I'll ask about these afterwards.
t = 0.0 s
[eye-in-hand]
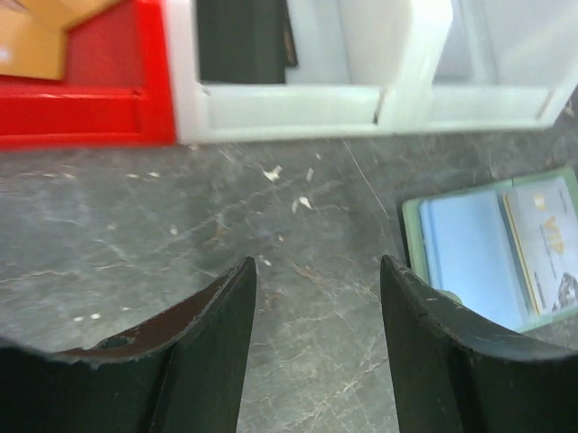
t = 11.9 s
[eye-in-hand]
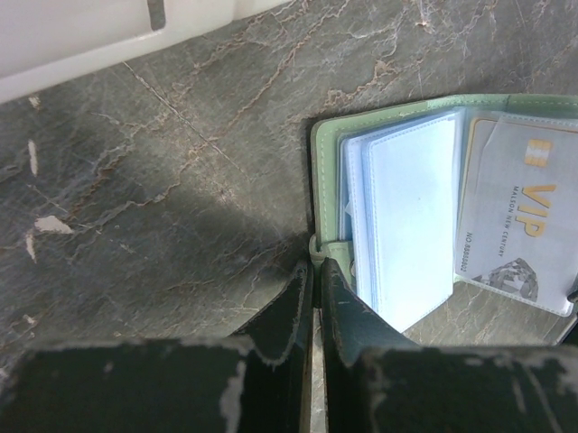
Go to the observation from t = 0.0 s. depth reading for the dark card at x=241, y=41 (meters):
0.24
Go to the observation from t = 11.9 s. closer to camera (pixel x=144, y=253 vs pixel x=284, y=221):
pixel x=144, y=253
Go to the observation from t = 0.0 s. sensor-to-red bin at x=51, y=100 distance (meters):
0.17
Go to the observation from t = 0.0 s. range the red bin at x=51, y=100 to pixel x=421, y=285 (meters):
0.16
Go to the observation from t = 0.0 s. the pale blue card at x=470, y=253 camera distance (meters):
0.24
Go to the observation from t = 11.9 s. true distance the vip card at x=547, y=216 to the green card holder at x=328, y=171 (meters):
0.10
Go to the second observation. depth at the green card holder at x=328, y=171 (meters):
0.14
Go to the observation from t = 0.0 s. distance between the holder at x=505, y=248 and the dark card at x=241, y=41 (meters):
0.21
